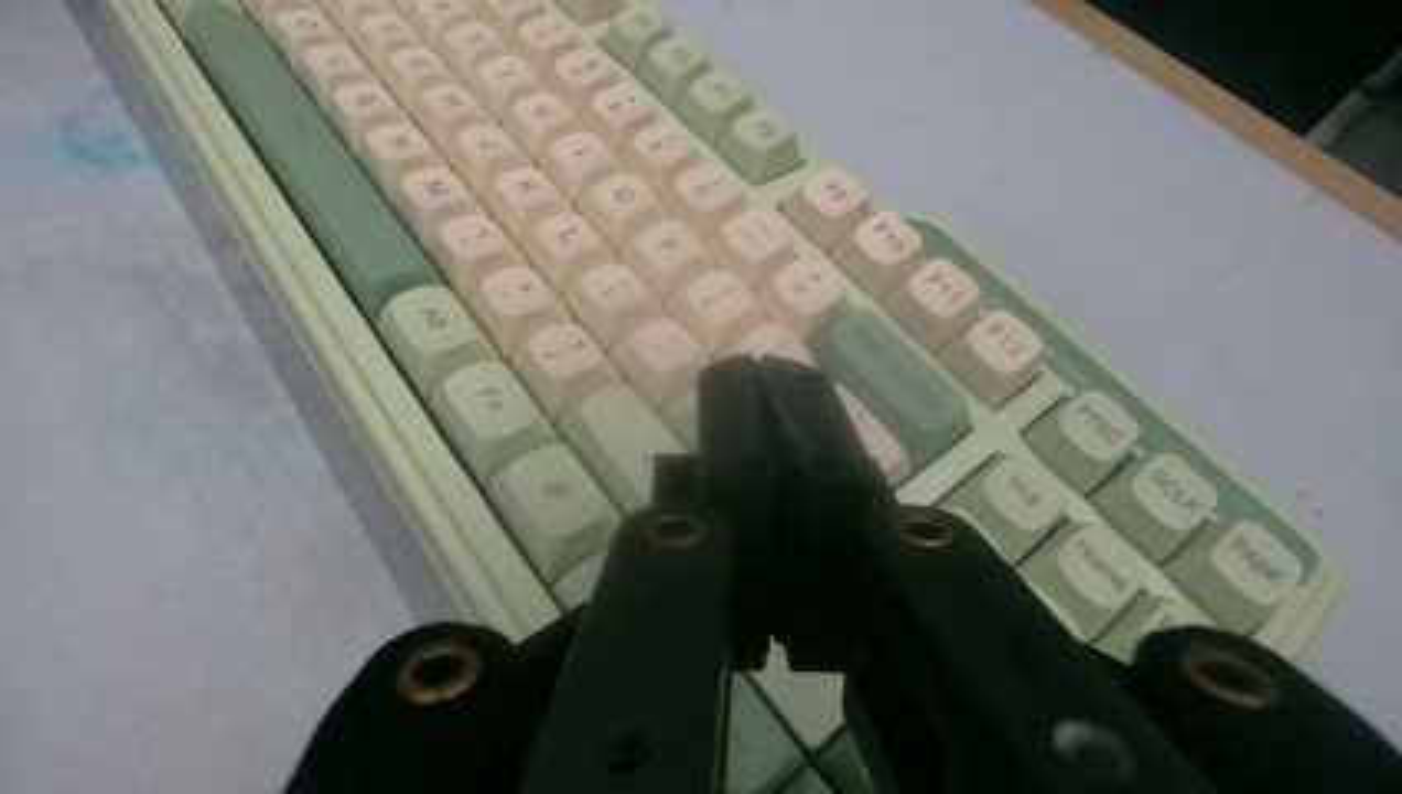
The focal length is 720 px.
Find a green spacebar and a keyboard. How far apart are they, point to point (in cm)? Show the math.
Green spacebar: pixel (371, 253), depth ≈ 15.6 cm
Keyboard: pixel (547, 223), depth ≈ 16.9 cm
Difference across the image ≈ 3.7 cm
Depth difference = 16.9 - 15.6 = 1.3 cm
Distance = sqrt(difference across the image^2 + depth difference^2) = sqrt(3.7^2 + 1.3^2) = 3.9 cm
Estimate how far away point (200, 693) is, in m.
0.13
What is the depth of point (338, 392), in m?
0.15
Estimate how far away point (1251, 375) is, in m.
0.24
